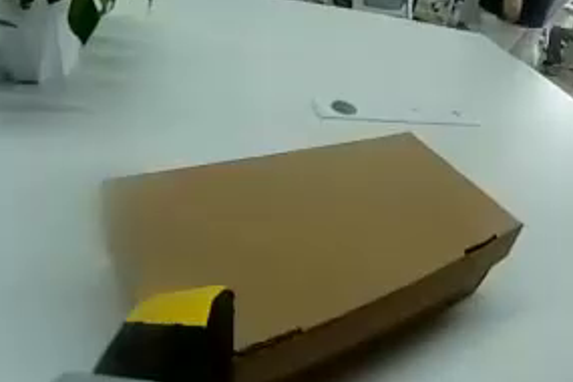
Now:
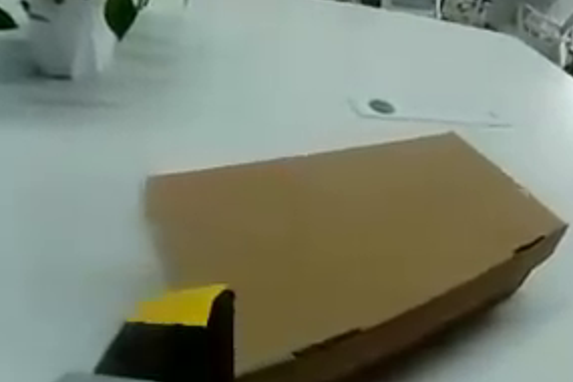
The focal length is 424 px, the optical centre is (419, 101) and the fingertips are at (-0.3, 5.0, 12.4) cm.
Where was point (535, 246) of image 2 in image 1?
[487, 246]
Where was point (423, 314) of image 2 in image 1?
[369, 315]
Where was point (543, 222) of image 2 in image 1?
[498, 221]
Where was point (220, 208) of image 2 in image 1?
[172, 209]
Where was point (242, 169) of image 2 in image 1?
[198, 171]
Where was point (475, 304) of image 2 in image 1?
[430, 304]
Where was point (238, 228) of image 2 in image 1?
[189, 229]
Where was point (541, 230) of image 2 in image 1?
[495, 230]
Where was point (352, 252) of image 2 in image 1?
[299, 252]
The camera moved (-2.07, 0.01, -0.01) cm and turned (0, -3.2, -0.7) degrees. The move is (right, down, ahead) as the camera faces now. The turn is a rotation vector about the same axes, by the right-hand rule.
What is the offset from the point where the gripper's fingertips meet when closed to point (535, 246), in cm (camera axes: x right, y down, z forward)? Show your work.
Match in image 1: (487, 246)
Lens distortion: too large to triangulate
Estimated depth ≈ 30.8 cm
Right of the camera ≈ 9.1 cm
Down from the camera ≈ 11.3 cm
Offset = (right, down, depth) - fingertips = (9.1, 11.3, 30.8) - (-0.3, 5.0, 12.4) = (9.4, 6.3, 18.4) cm
Would the fingertips close on that exact spot? no
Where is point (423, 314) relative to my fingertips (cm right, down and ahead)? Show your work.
Match in image 1: (369, 315)
Lens distortion: too large to triangulate
Estimated depth ≈ 23.6 cm
Right of the camera ≈ 0.2 cm
Down from the camera ≈ 13.0 cm
Offset = (right, down, depth) - fingertips = (0.2, 13.0, 23.6) - (-0.3, 5.0, 12.4) = (0.5, 8.0, 11.2) cm
Would the fingertips close on that exact spot? no
